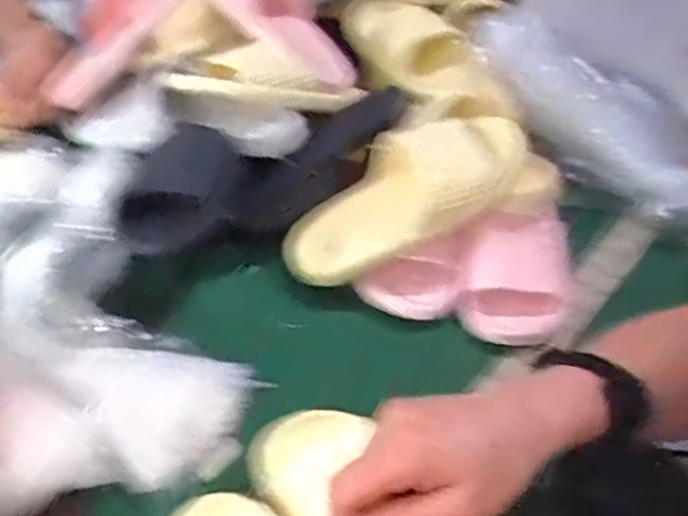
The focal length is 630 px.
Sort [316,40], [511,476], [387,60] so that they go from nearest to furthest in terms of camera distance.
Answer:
1. [511,476]
2. [316,40]
3. [387,60]

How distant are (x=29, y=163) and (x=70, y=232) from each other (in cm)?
11.4

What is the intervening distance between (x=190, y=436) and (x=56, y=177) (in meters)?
0.32

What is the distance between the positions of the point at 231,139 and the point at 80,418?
0.30 meters

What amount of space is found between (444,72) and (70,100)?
0.47 m

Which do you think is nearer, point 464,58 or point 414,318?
point 414,318

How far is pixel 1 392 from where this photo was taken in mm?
495

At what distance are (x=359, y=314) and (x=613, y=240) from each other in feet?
0.96

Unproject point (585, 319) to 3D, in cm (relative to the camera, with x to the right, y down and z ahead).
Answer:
(23.4, 6.0, 60.9)

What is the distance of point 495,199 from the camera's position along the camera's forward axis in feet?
1.97

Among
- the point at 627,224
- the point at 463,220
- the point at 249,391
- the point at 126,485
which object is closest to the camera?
the point at 126,485

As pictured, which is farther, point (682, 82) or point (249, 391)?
point (682, 82)

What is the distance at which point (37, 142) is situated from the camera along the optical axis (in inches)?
26.97

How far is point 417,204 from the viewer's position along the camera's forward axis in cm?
59.7

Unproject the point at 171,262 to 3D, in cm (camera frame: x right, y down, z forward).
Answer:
(-16.5, 0.4, 60.3)

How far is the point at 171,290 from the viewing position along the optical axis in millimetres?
621

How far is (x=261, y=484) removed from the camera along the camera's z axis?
0.49 m

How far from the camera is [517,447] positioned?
32.8 centimetres

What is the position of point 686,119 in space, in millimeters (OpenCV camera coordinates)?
(435, -176, 799)

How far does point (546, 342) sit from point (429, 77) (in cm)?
41.1

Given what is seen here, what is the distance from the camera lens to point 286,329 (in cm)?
63.4

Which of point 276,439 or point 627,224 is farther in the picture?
point 627,224

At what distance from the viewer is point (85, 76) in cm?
75.6
